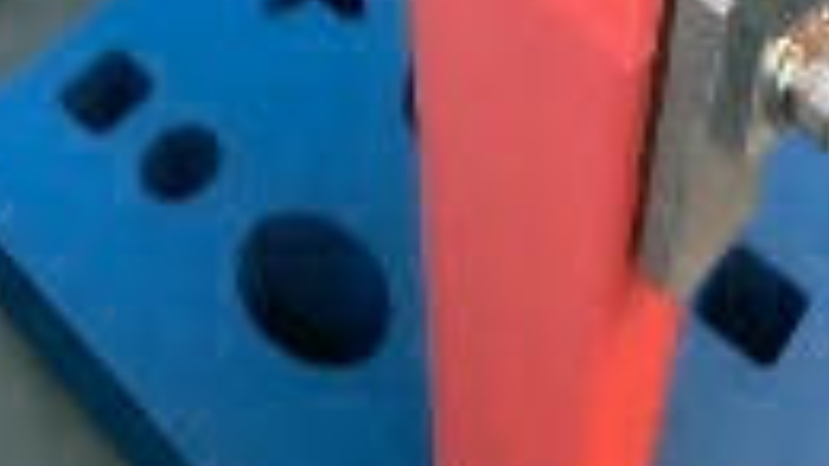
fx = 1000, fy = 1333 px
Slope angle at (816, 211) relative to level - 1°
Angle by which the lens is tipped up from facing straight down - 43°
